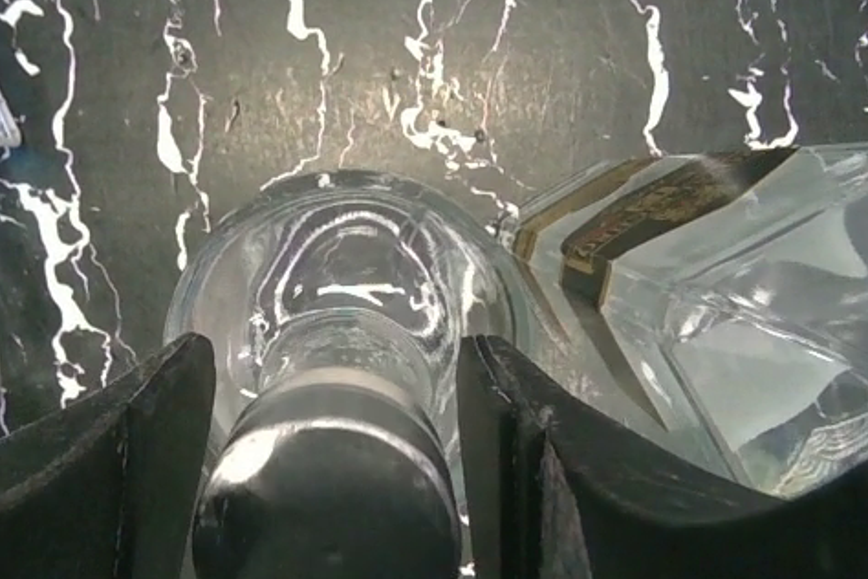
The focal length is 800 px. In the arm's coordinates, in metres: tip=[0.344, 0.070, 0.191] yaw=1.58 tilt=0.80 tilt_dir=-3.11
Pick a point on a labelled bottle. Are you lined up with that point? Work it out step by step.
Labelled bottle: at (795, 294)
Going straight down, the gripper lands at: (336, 351)
Offset right in the picture ≈ 0.077 m
Offset up in the picture ≈ 0.012 m
Picture right, in the arm's axes = (cos(yaw), sin(yaw)) = (cos(1.58), sin(1.58)) = (-0.009, 1.000)
Picture up, in the arm's axes = (-sin(yaw), cos(yaw)) = (-1.000, -0.009)
Move = offset right · picture right + offset up · picture up = 0.077 · (-0.009, 1.000) + 0.012 · (-1.000, -0.009) = (-0.013, 0.077) m
Target = tip + move = (0.344, 0.070) + (-0.013, 0.077) = (0.331, 0.147) m
Length of the move = √((-0.013)² + 0.077²) = 0.078 m
Lined up (within 0.02 m)? 0.078 ≥ 0.02, so no
